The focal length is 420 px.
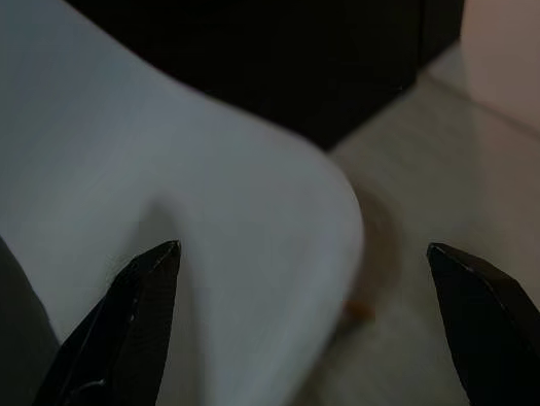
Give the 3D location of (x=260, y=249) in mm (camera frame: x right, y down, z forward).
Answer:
(-9, 45, 408)

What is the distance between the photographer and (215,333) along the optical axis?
376 mm

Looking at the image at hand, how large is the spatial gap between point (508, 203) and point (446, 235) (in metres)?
0.135

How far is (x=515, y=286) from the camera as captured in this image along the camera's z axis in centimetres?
8.6

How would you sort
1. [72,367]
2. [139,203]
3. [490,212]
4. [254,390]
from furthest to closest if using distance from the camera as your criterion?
[490,212]
[139,203]
[254,390]
[72,367]

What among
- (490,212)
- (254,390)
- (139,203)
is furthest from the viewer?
(490,212)

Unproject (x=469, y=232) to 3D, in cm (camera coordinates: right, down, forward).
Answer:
(38.0, 5.5, 79.4)

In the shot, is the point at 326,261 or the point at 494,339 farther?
the point at 326,261

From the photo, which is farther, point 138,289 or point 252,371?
point 252,371

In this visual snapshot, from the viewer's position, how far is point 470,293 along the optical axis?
0.093 metres

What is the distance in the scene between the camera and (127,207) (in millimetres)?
494

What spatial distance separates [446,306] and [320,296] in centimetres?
28.0

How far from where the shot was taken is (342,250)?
1.298 feet

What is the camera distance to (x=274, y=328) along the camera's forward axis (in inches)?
14.27

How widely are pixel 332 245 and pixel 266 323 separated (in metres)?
0.093

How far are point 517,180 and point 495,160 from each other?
0.196 ft

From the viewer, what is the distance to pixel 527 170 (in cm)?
82.1

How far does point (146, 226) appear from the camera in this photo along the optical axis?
470mm

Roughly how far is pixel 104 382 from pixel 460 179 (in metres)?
0.883

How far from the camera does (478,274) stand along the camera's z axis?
0.297 feet

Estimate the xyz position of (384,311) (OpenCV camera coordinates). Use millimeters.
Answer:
(211, 200, 775)

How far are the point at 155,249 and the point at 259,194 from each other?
340 millimetres

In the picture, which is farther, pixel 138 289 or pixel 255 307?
pixel 255 307
